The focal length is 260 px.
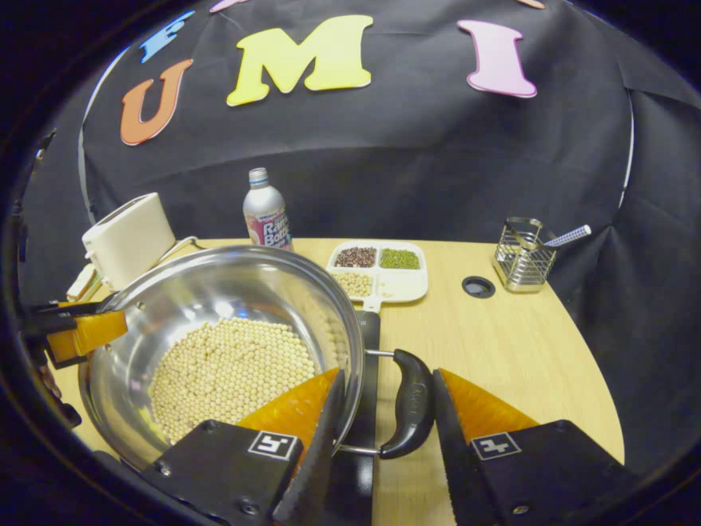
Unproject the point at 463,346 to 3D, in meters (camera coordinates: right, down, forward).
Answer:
(0.130, 0.112, 0.269)

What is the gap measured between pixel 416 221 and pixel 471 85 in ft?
1.341

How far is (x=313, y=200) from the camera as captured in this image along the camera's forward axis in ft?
2.017

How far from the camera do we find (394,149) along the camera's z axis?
516mm

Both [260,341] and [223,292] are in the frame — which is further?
[223,292]

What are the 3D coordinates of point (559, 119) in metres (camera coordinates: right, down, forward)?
(0.479, -0.410, 0.367)

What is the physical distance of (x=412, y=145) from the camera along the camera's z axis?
502mm

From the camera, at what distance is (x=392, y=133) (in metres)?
0.495

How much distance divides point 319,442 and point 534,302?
0.376 m

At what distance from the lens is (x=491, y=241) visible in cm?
59.7

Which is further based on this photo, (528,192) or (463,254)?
(528,192)

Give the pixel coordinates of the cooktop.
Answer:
(368, 340)

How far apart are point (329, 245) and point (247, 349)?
33.5cm

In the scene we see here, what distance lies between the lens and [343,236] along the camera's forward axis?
2.172 ft

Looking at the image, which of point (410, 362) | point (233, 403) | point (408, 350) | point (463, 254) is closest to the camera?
point (410, 362)

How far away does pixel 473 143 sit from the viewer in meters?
0.470

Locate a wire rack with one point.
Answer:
(523, 256)

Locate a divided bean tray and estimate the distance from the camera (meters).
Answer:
(383, 269), 0.405 meters

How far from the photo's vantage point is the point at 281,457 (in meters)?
0.054

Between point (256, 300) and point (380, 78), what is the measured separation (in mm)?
552
